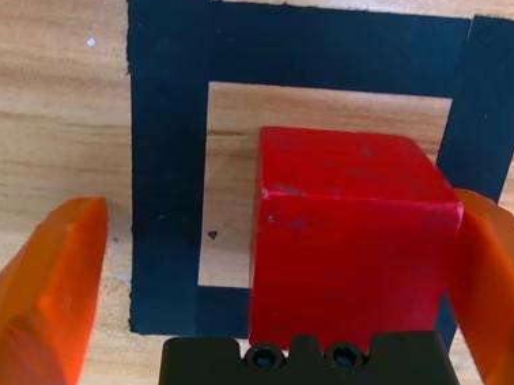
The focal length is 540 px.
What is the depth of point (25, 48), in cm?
13.3
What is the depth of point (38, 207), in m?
0.152
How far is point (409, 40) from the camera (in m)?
0.130
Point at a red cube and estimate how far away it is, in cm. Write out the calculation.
Location: (359, 215)
Edges: (253, 235), (453, 249)
Apparent size = sqrt((453 - 253)**2 + (249 - 235)**2) = 200 px
Physical size ~ 4.0 cm
Depth = focal length * physical size / apparent size = 540 * 4.0 / 200 = 10.8 cm
